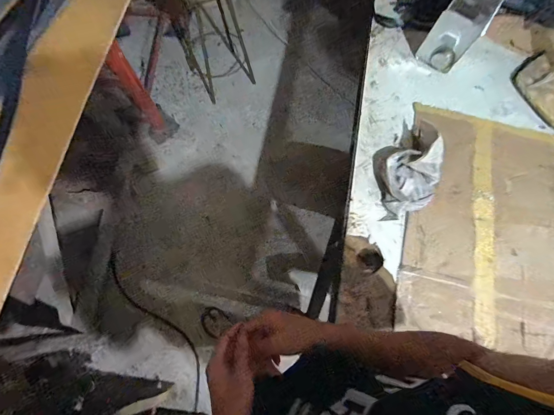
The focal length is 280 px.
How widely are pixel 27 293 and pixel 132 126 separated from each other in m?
0.870

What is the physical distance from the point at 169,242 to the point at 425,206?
1.194 m

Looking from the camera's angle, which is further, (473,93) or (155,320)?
(155,320)

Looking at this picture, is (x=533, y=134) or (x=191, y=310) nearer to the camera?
(x=533, y=134)

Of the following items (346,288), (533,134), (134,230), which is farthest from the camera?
(134,230)

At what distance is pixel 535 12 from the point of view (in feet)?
3.091

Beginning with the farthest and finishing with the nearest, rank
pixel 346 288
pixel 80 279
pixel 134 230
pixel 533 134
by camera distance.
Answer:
pixel 134 230
pixel 80 279
pixel 533 134
pixel 346 288

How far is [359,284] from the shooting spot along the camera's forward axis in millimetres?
635

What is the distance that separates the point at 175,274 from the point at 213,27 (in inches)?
57.97

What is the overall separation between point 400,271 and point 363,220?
0.468 feet

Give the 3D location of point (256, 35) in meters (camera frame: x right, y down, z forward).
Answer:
(-0.127, -1.070, 1.750)

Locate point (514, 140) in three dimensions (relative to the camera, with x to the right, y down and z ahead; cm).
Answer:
(64.9, -18.4, 76.8)

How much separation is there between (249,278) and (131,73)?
1.102 meters

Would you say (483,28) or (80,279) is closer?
(483,28)

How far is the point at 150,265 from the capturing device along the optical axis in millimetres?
1391

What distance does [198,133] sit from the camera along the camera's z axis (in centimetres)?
158.7

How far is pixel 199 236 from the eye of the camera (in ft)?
4.794

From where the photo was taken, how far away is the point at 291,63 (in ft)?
5.730

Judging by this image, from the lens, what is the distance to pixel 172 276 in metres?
1.408

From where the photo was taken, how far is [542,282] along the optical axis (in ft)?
2.121

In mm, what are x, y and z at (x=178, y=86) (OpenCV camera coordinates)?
(-575, -705, 1633)

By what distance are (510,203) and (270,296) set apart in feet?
3.287

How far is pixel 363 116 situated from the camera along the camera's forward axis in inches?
29.95
